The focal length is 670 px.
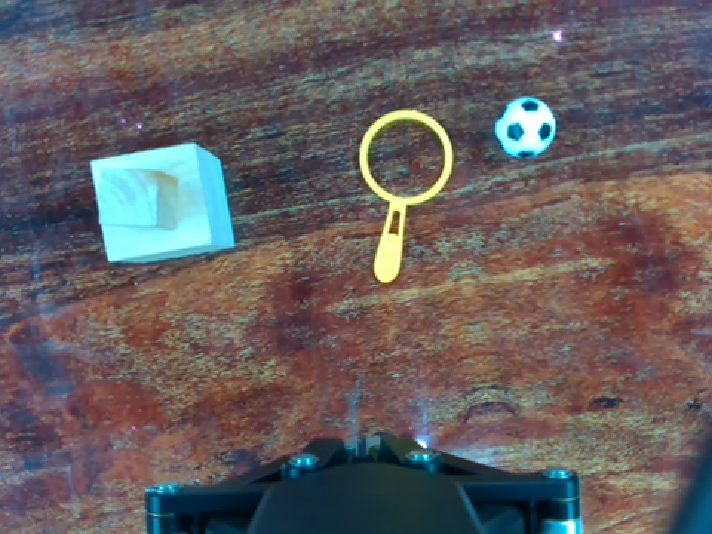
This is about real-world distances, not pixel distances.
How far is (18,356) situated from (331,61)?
0.902 ft

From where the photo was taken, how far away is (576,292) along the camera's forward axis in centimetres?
41.7

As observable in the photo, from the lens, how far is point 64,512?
1.420 feet

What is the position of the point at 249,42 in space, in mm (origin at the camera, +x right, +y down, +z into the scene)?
(-67, -142, 428)

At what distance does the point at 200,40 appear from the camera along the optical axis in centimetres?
42.9

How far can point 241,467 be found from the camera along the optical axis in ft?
1.401

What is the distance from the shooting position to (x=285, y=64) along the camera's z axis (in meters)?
0.427

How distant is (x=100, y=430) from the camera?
432 mm

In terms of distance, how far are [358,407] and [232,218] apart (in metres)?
0.144

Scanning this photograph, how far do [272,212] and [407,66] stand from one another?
12.6 centimetres

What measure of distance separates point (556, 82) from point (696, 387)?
20.9 centimetres

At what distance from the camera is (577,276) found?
417mm

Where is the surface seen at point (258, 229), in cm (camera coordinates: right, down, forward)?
(-6.2, -2.4, 42.8)

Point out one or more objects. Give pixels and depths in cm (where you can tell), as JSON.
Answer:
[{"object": "bubble ring", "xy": [392, 248]}, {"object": "pale wooden block", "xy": [162, 203], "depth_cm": 35.0}, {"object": "ball", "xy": [525, 126], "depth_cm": 38.6}]

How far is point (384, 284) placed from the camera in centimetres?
42.4
